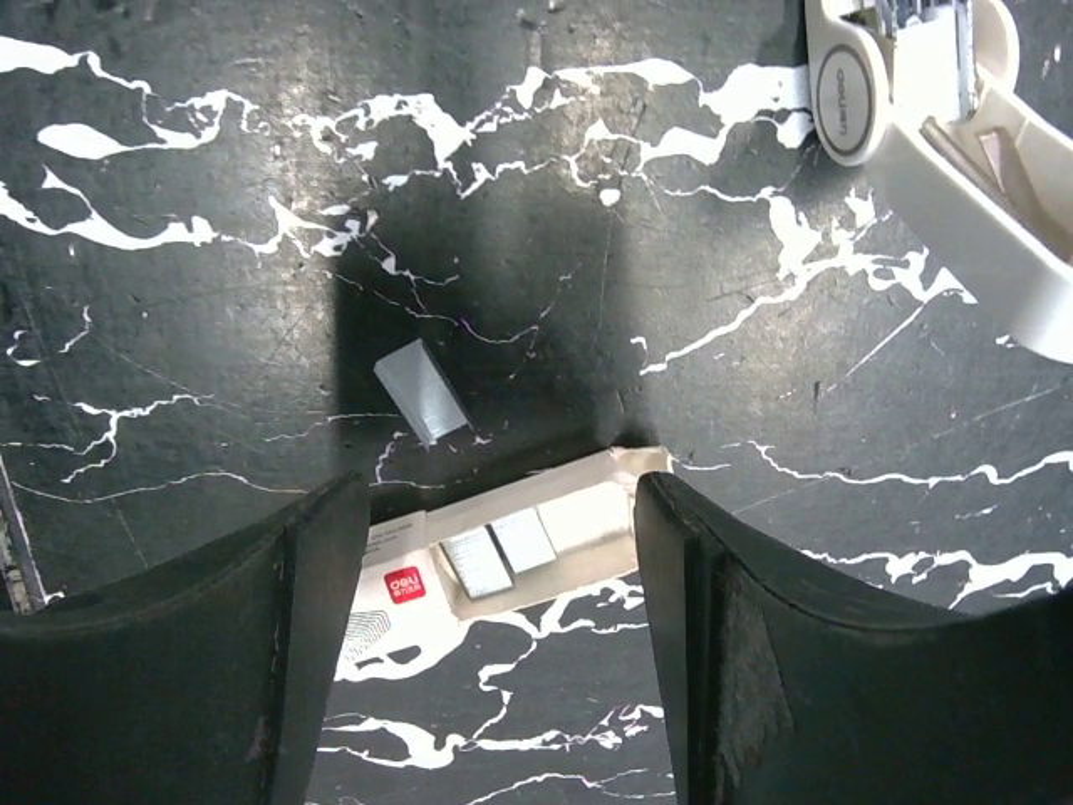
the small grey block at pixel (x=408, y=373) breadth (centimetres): 1.3
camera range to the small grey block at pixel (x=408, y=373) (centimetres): 15.9
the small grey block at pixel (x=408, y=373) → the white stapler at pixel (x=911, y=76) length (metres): 0.121
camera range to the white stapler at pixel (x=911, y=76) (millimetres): 123
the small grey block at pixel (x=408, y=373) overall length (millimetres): 24
